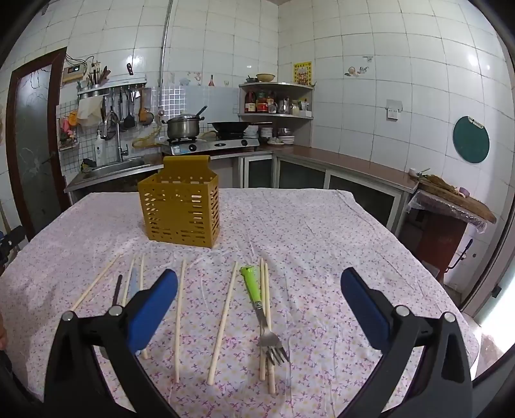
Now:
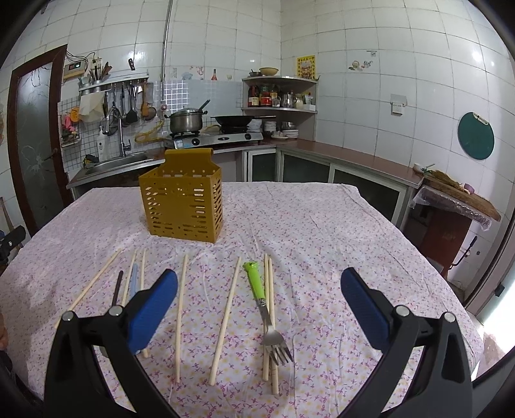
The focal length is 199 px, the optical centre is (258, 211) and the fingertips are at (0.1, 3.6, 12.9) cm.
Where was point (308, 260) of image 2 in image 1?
[303, 265]
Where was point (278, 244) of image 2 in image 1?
[274, 249]
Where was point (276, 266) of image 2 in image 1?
[271, 270]
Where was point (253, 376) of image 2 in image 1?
[250, 376]
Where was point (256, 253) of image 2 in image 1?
[252, 258]
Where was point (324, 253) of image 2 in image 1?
[319, 258]
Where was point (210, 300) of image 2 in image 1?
[208, 303]
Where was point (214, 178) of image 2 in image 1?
[211, 185]
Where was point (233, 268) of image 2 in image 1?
[230, 272]
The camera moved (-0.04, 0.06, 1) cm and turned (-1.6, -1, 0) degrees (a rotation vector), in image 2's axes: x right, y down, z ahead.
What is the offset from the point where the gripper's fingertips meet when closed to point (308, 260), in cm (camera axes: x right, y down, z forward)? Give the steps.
Same point in image 1: (303, 265)
Lens distortion: small
Corrected for the turn = (303, 265) rotated by (1.6, 1, 0) degrees = (306, 259)
Shift in x = 306 − 308 = -2 px, too small to triangulate
Depth by eye ≈ 32.8 cm
Right of the camera ≈ 8.8 cm
Down from the camera ≈ 8.5 cm
Offset = (right, down, depth) − fingertips = (8.8, 8.5, 32.8) − (0.1, 3.6, 12.9) = (8.7, 4.9, 19.9) cm
Would the fingertips close on that exact spot? no
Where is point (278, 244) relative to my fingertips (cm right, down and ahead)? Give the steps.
Same point in image 1: (274, 249)
Lens distortion: small
Corrected for the turn = (274, 249) rotated by (1.6, 1, 0) degrees = (277, 243)
Shift in x = 277 − 278 = -1 px, too small to triangulate
Depth by eye ≈ 36.8 cm
Right of the camera ≈ 3.9 cm
Down from the camera ≈ 6.2 cm
Offset = (right, down, depth) − fingertips = (3.9, 6.2, 36.8) − (0.1, 3.6, 12.9) = (3.8, 2.6, 23.9) cm
Would the fingertips close on that exact spot? no
